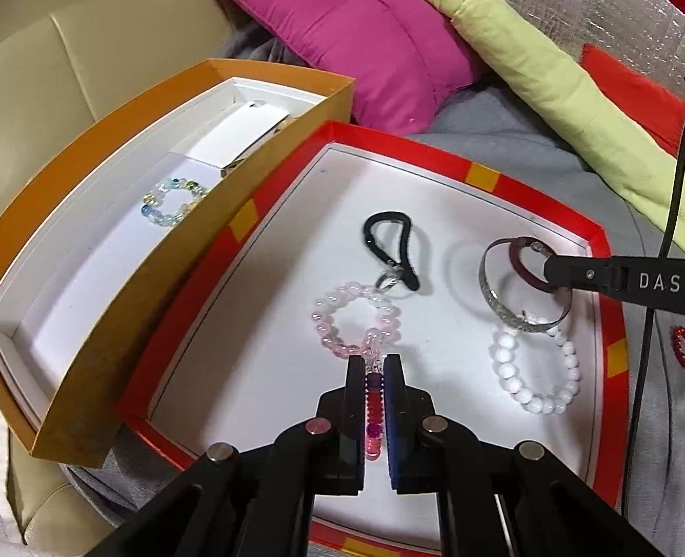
- Could you estimate how far the spot at (633,315) is from the camera? Use inches.
- Approx. 7.7 in.
- Out of the spot at (444,17) and the spot at (407,522), which is closer in?
- The spot at (407,522).
- Please identify which of the spot at (172,46) and the spot at (173,439) is nearest the camera.
- The spot at (173,439).
- Depth to the spot at (275,192), please. Use inches.
- Approx. 8.4 in.
